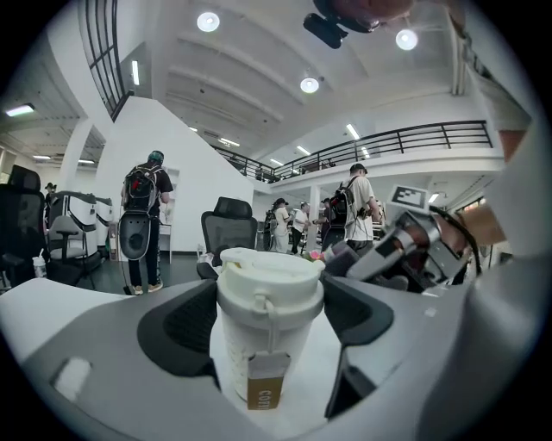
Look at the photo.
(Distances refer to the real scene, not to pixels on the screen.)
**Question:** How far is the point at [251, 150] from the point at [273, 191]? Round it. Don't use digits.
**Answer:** four hundred twenty-one centimetres

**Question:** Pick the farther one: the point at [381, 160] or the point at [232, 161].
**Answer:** the point at [232, 161]

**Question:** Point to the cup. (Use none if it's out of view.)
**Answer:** [268, 298]

